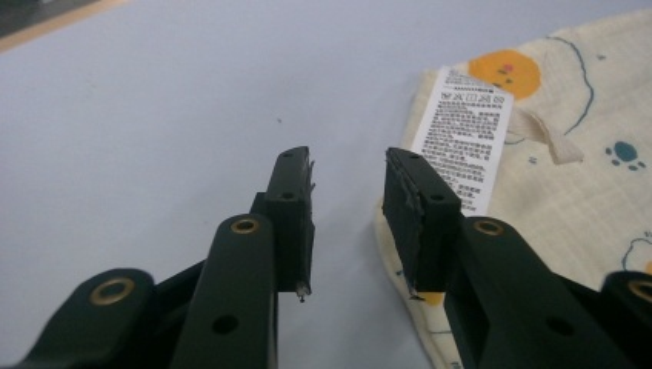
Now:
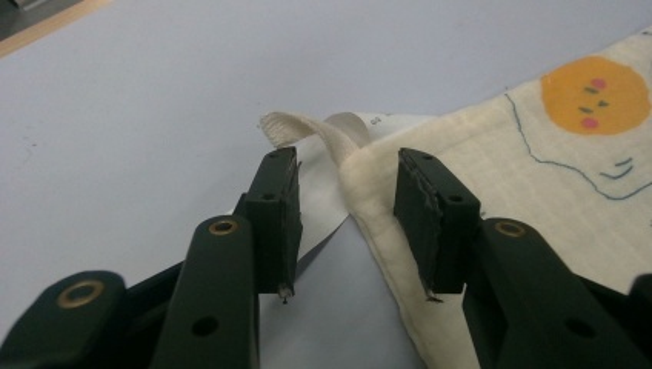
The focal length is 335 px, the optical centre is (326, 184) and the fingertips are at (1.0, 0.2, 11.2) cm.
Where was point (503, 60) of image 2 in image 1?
[445, 48]
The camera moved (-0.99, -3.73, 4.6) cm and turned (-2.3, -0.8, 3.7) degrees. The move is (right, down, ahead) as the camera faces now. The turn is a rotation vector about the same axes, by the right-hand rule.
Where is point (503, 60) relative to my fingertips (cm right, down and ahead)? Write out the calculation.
Match in image 1: (445, 48)
Lens distortion: small
Corrected for the turn = (445, 48) rotated by (2.3, 0.8, -3.7) degrees = (443, 24)
Disparity in x = 443 - 503 = -60 px
Pixels from centre = 443 - 326 = 117 px
Depth = (focal length × move right - pixels from centre × move ahead) / disparity = (335 × (-0.99) - 117 × 4.6) / (-60) = (-331.65 - 538.2) / (-60) = -869.85 / (-60) = 14.5 cm
Right of the camera = (x - centre x) × depth / focal length = (503 - 326) × 14.5 / 335 = 7.7 cm
Down from the camera = (y - centre y) × depth / focal length = (60 - 184) × 14.5 / 335 = -5.4 cm
Offset = (right, down, depth) - fingertips = (7.7, -5.4, 14.5) - (1.0, 0.2, 11.2) = (6.7, -5.6, 3.3) cm
If I closed now, would that point be between the fingertips? no
